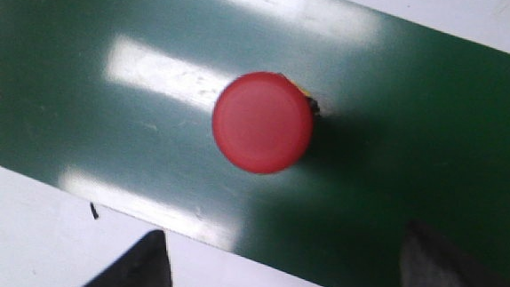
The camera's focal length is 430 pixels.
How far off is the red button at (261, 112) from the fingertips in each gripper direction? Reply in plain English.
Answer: 0.008 metres left, 0.034 metres up and 0.024 metres forward in the gripper frame.
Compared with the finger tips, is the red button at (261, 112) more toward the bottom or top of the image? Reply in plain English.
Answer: The red button at (261, 112) is closer to the top edge than the finger tips.
